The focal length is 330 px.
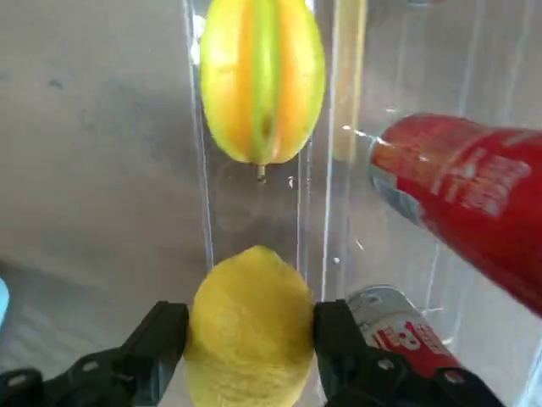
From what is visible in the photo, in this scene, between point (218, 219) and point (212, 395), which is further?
point (218, 219)

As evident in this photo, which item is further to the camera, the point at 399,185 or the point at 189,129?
the point at 189,129

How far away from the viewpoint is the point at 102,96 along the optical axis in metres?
0.216

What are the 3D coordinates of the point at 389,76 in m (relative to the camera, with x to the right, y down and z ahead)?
(0.084, -0.095, 0.238)

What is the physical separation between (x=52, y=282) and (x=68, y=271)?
1.6cm

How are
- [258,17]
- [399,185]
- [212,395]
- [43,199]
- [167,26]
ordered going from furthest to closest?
1. [43,199]
2. [167,26]
3. [258,17]
4. [399,185]
5. [212,395]

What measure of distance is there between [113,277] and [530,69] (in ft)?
1.196

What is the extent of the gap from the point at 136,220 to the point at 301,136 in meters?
0.141

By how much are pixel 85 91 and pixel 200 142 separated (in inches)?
3.14

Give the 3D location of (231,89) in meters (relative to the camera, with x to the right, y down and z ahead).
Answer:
(-0.023, -0.063, 0.175)

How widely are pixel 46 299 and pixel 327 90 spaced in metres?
0.272

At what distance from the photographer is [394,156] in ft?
0.489

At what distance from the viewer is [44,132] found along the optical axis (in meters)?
0.219

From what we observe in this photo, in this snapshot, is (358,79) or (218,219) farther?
(218,219)

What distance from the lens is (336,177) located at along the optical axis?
259 millimetres

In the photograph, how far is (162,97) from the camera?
222 millimetres

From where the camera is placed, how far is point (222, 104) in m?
0.180

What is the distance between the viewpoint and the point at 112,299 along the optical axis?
10.51 inches

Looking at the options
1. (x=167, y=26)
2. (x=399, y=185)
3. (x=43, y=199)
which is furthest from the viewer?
(x=43, y=199)

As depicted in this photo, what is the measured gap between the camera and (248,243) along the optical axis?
0.267m

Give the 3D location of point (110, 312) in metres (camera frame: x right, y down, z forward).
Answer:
(-0.136, 0.088, 0.271)

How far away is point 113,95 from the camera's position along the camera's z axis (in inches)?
8.54

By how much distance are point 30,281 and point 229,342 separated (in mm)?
220
